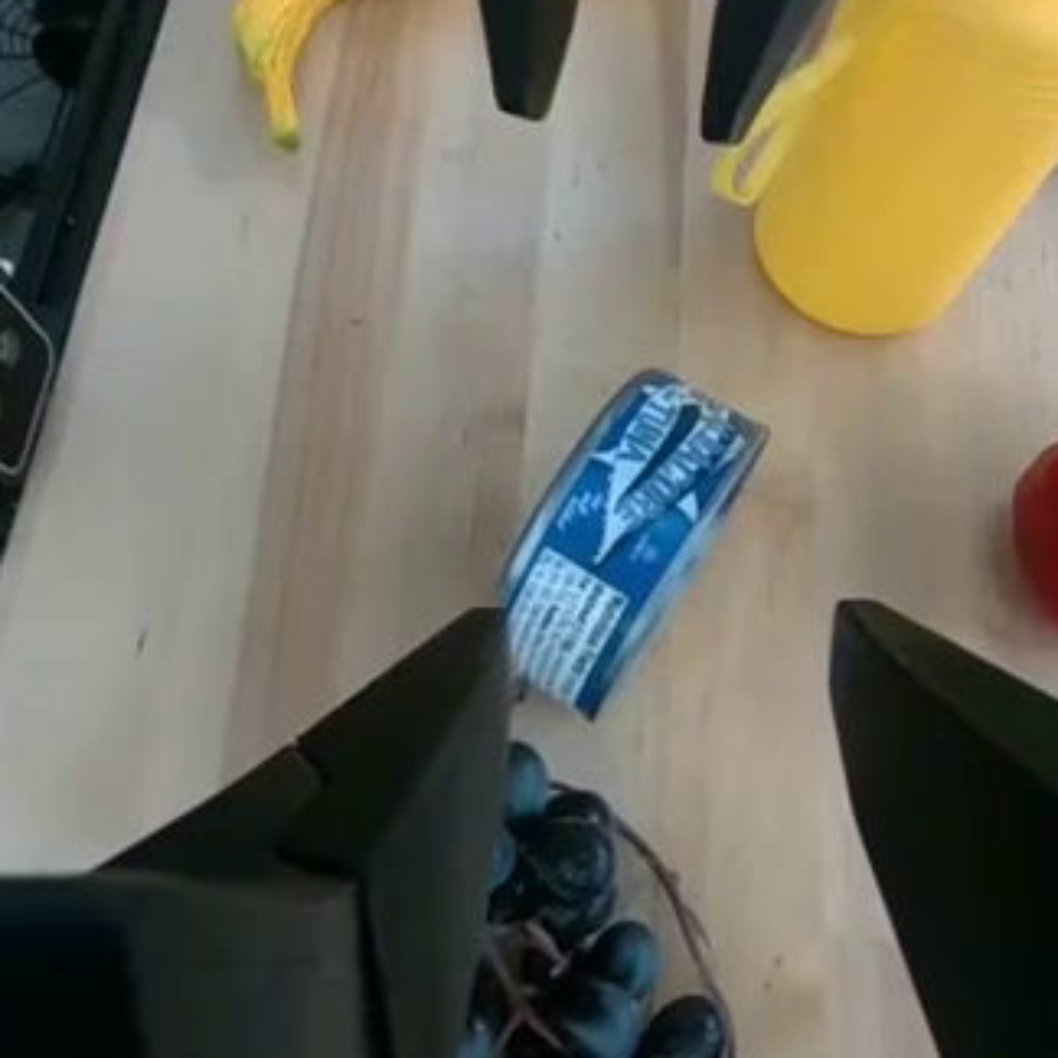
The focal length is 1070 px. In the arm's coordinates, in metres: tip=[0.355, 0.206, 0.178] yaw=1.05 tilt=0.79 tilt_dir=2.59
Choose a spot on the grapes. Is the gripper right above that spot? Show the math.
Grapes: pixel (573, 922)
Spot straight below the gripper: (615, 831)
Error right in the picture ~ -0.010 m
Error up in the picture ~ -0.019 m
Picture right, in the arm's axes = (cos(yaw), sin(yaw)) = (cos(1.05), sin(1.05)) = (0.498, 0.867)
Picture up, in the arm's axes = (-sin(yaw), cos(yaw)) = (-0.867, 0.498)
Move = error right * picture right + error up * picture up = -0.010 * (0.498, 0.867) + (-0.019) * (-0.867, 0.498) = (0.011, -0.018) m
New position = tip + move = (0.355, 0.206) + (0.011, -0.018) = (0.366, 0.188) m
Length of the move = sqrt(0.011**2 + (-0.018)**2) = 0.021 m
Lined up (within 0.02 m)? 0.021 >= 0.02, so no
